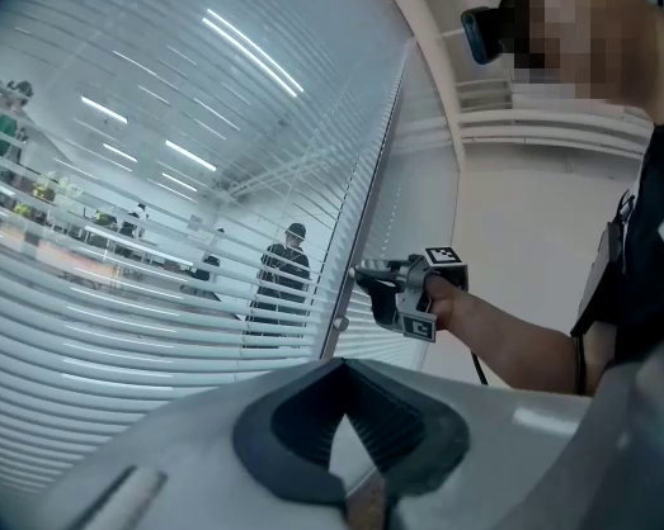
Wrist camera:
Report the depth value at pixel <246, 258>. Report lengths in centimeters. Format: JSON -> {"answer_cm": 26.1}
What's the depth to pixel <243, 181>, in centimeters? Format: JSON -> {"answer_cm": 23.9}
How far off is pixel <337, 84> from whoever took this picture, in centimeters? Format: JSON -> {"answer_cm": 31.3}
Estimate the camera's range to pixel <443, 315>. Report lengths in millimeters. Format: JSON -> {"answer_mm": 247}
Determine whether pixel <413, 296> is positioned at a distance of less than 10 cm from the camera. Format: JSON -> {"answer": false}
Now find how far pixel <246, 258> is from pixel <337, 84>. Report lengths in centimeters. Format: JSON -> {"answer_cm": 39.7}
